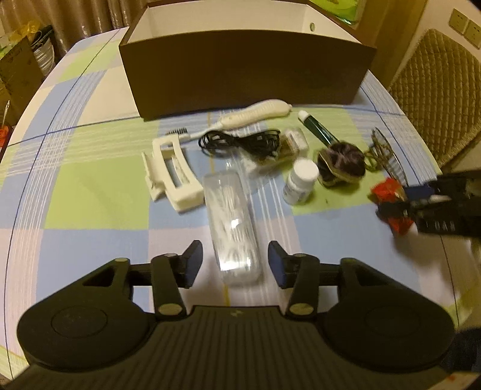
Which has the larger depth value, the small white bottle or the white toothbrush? The white toothbrush.
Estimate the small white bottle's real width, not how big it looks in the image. 1.0 inches.
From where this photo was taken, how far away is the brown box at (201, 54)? 8.0 inches.
